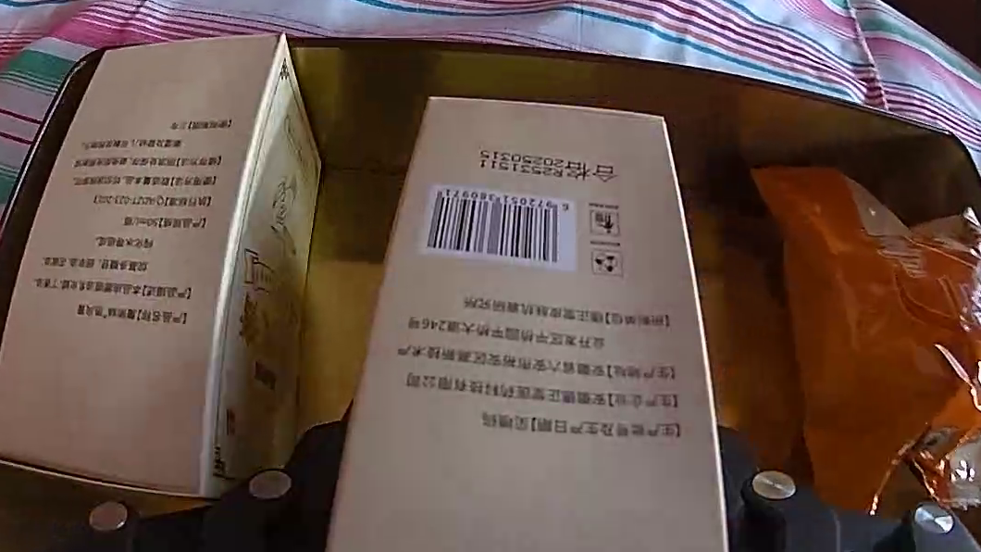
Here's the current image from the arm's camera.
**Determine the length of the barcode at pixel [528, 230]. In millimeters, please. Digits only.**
24

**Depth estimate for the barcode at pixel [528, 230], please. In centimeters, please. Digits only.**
9

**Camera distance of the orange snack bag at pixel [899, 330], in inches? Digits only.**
4

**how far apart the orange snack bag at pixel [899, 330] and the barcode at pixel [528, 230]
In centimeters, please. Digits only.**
9

